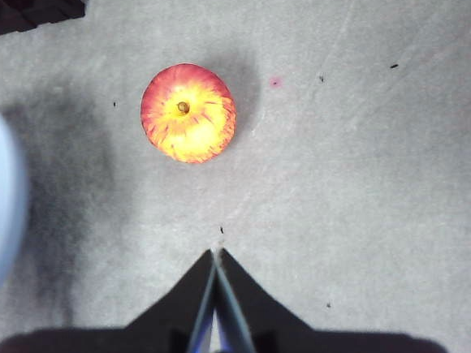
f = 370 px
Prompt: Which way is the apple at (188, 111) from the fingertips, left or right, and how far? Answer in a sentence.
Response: The left/right gap between the gripper fingers and the apple at (188, 111) measures 2.1 centimeters left.

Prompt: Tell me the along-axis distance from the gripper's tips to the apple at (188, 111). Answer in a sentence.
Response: The forward offset of the apple at (188, 111) from the gripper's fingertips along the gripper's pointing direction is 15.5 centimeters.

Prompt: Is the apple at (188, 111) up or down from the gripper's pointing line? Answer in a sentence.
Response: For pointing at the apple at (188, 111), the required vertical shift in the gripper's frame is up.

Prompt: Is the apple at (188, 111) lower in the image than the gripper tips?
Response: No.

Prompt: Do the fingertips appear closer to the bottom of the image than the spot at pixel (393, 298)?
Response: No.

